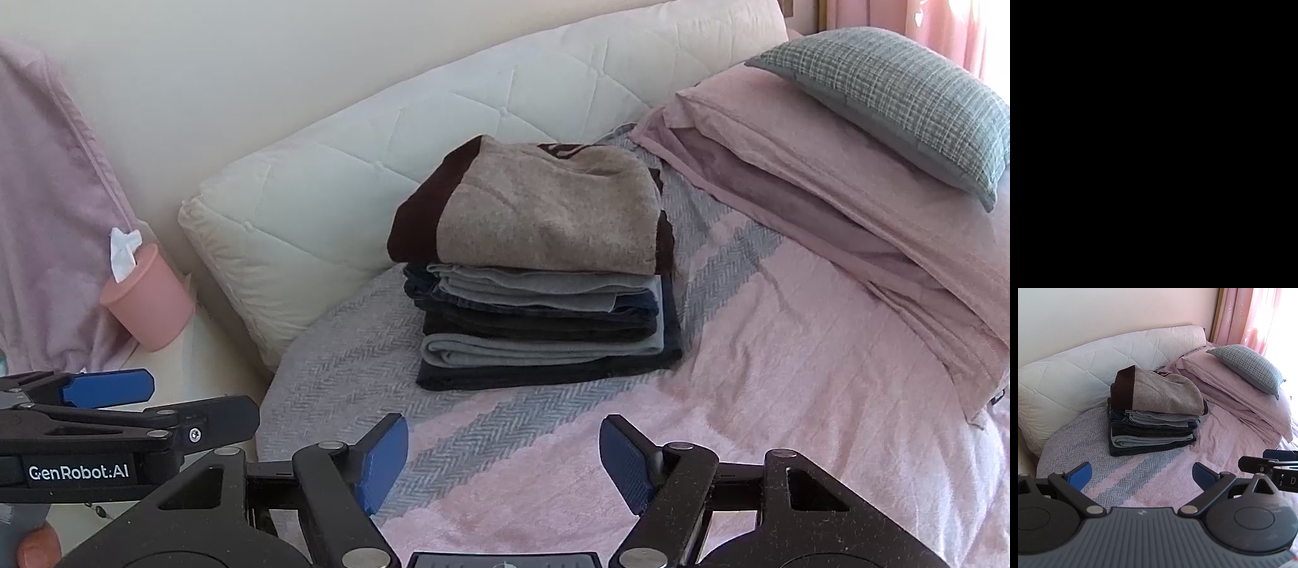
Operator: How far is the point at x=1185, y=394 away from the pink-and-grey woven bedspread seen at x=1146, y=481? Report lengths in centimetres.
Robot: 29.6 cm
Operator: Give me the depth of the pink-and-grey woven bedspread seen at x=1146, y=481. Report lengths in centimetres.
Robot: 47.1 cm
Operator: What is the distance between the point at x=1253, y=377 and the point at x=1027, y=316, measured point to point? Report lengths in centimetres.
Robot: 99.2 cm
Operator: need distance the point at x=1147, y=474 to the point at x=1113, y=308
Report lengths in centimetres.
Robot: 75.5 cm
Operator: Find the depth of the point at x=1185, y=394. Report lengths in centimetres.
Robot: 49.0 cm
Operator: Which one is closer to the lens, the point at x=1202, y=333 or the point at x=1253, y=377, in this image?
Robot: The point at x=1253, y=377
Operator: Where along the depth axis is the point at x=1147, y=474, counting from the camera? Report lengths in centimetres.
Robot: 48.8 cm
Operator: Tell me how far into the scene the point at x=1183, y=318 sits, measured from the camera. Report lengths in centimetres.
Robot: 107.8 cm
